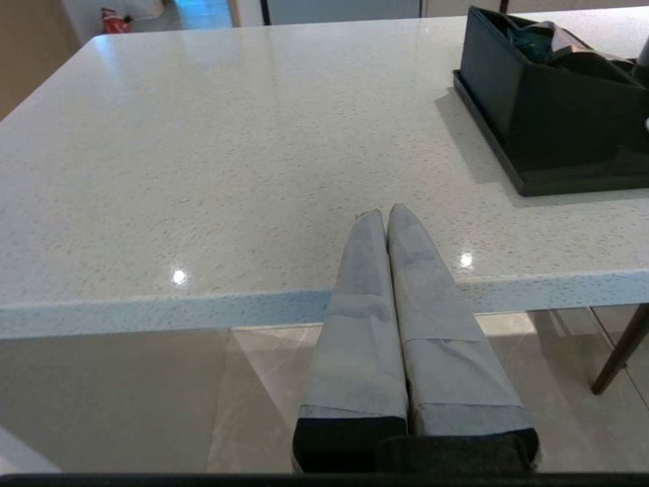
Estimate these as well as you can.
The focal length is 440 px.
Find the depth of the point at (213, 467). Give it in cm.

Approx. 106.2 centimeters.

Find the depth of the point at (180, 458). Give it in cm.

Approx. 90.4 centimeters.

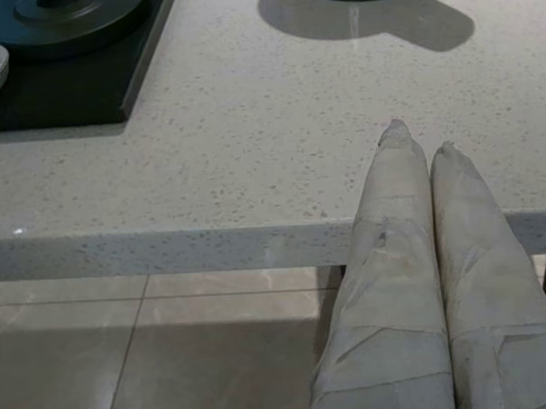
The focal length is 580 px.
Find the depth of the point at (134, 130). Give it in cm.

Approx. 40.4 centimeters.

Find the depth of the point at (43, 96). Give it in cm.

Approx. 44.4 centimeters.

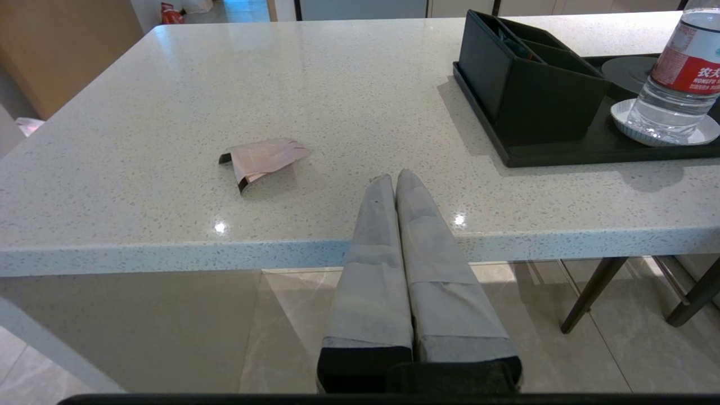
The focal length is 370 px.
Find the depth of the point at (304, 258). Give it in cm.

Approx. 32.4 centimeters.

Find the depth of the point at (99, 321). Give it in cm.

Approx. 49.7 centimeters.

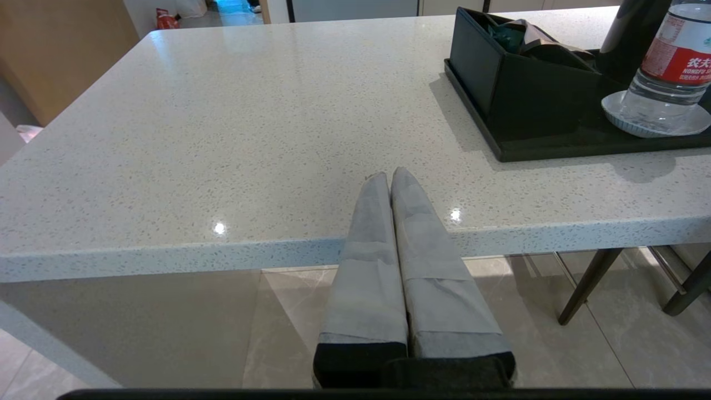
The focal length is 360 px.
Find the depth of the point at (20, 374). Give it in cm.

Approx. 107.8 centimeters.

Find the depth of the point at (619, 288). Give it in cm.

Approx. 120.5 centimeters.

